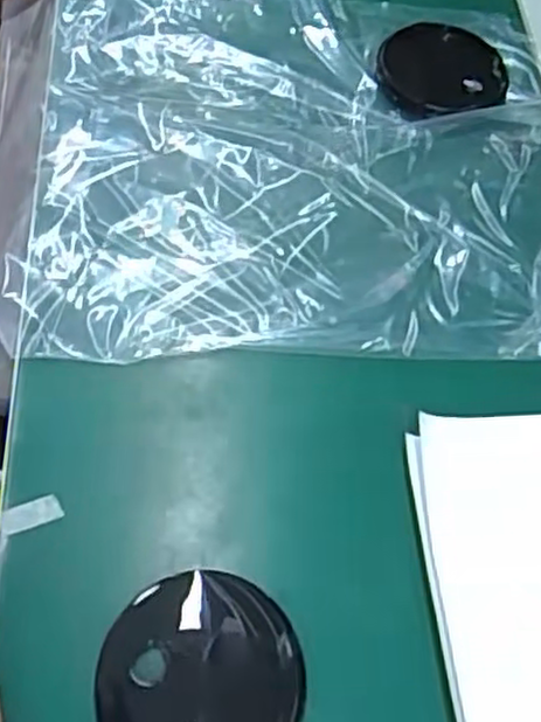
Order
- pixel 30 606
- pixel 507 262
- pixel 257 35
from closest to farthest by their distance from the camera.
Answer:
pixel 30 606, pixel 507 262, pixel 257 35

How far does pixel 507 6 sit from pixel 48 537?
0.433 m

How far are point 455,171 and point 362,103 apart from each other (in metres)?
0.068

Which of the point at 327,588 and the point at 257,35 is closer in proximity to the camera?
the point at 327,588

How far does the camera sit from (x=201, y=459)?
14.56 inches

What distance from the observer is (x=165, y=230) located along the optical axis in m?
0.412

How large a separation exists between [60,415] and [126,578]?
7.7cm

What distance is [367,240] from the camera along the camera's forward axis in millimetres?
425

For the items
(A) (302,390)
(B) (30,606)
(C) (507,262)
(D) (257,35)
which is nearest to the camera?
(B) (30,606)

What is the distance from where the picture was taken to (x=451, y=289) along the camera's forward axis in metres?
0.417

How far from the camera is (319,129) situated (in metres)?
0.449

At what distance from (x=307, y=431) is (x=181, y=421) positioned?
0.187 feet

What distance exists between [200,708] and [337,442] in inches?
4.68

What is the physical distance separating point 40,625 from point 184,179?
0.221 m

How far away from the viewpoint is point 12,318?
0.385 metres

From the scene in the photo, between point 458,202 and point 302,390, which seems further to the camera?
point 458,202

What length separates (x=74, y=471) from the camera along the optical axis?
1.185 ft

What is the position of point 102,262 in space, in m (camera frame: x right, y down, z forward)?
(-0.083, -0.049, 0.399)

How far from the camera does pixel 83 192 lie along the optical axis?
411 millimetres

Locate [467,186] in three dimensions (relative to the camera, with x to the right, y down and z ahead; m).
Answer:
(0.109, -0.097, 0.446)

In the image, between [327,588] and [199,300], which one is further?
[199,300]

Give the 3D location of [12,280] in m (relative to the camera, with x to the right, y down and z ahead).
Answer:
(-0.122, -0.039, 0.384)

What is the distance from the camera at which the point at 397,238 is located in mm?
425
